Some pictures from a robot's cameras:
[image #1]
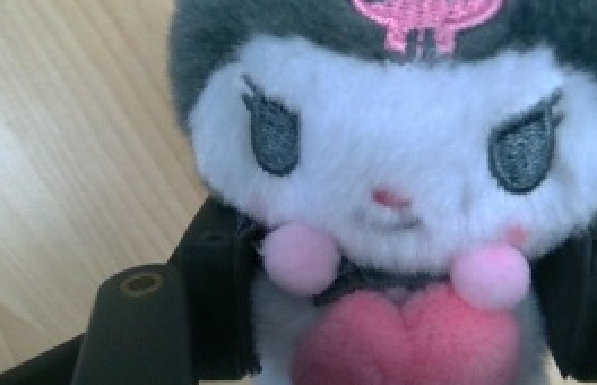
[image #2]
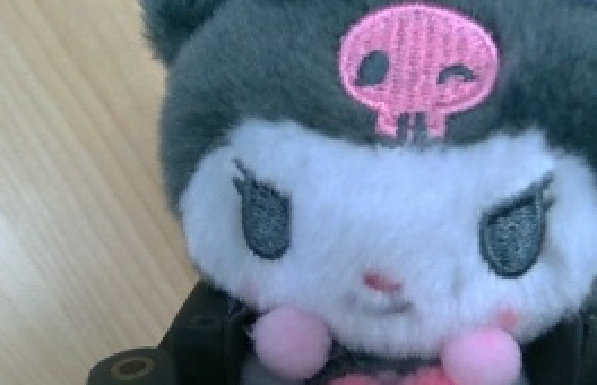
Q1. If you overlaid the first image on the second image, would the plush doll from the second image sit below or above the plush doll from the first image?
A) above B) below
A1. B)

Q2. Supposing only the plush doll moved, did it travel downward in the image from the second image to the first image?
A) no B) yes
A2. A)

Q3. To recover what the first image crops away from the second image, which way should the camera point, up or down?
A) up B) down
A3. A)

